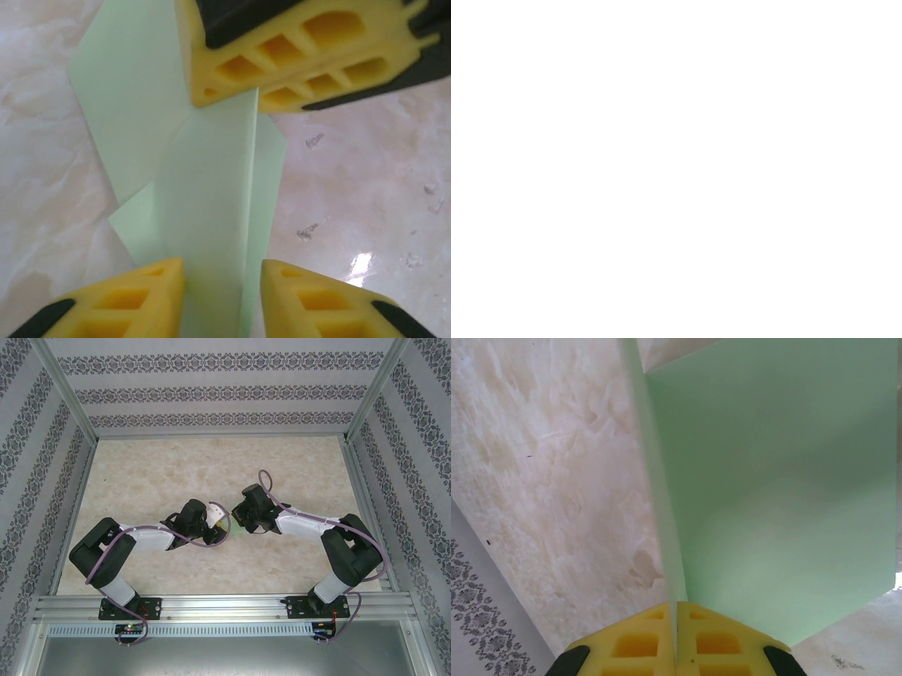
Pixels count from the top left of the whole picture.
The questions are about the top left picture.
<question>Work out whether the surface at (x=27, y=230) or the counter at (x=366, y=177) is the more distant one.</question>
<answer>counter at (x=366, y=177)</answer>
<question>How far back from the lens is the surface at (x=47, y=278)? Use centimetres. Leave out the unit.</question>
<answer>11.6</answer>
<question>What's the distance to the surface at (x=438, y=305) from the camera position? Use centimetres. Leave out the unit.</question>
<answer>13.2</answer>
<question>What's the z-distance of the surface at (x=253, y=264) from the camera? Use centimetres. Leave out the unit.</question>
<answer>12.3</answer>
<question>Does the surface at (x=272, y=188) fall at a range of less than 9.9 centimetres from the camera?</question>
<answer>no</answer>
<question>What distance separates the surface at (x=74, y=126) from the camera? Use centimetres. Leave out the unit.</question>
<answer>14.5</answer>
<question>Depth reading at the surface at (x=58, y=38)? Use centimetres. Leave out the unit.</question>
<answer>16.6</answer>
